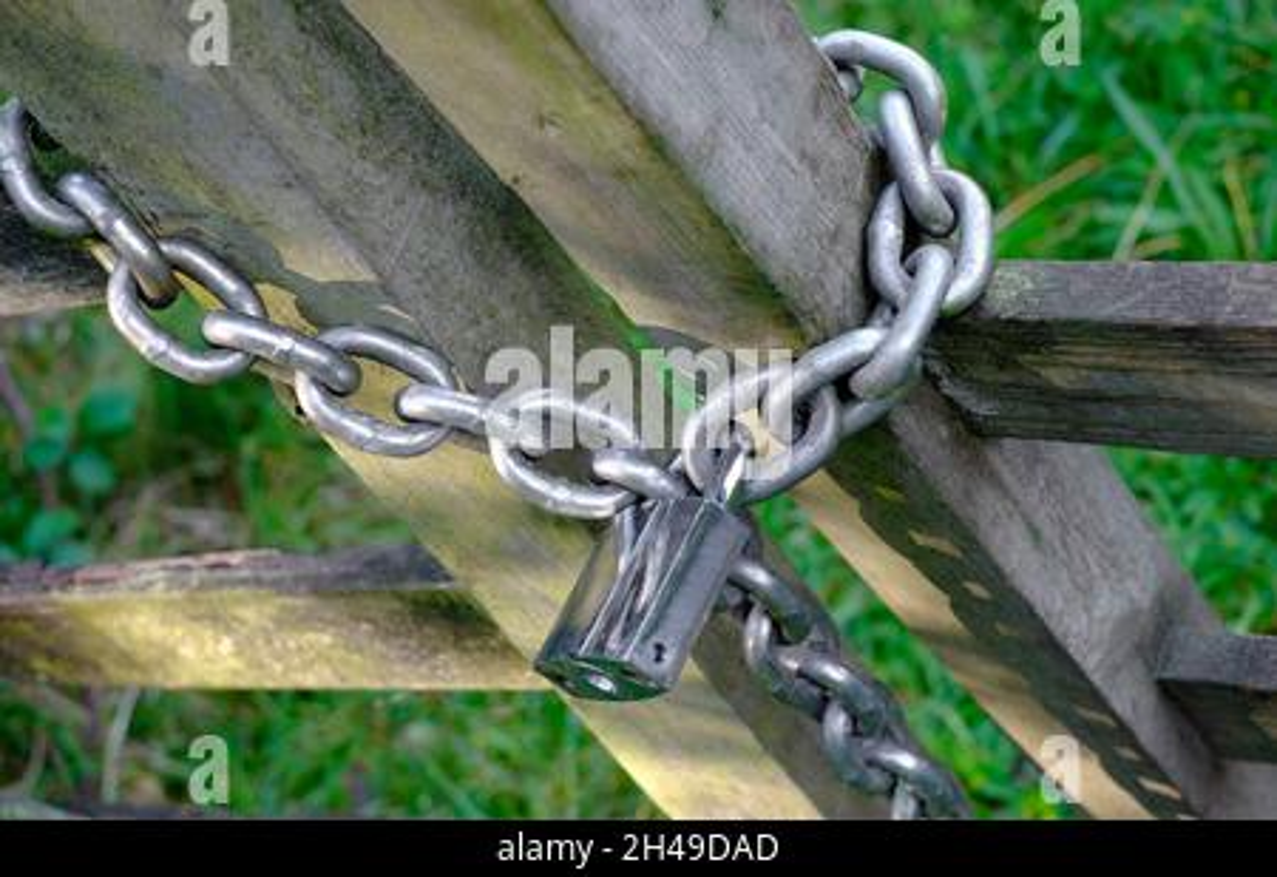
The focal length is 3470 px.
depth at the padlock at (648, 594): 41.4 inches
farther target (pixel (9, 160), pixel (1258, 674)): pixel (1258, 674)
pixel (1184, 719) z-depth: 51.5 inches
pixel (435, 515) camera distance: 46.8 inches
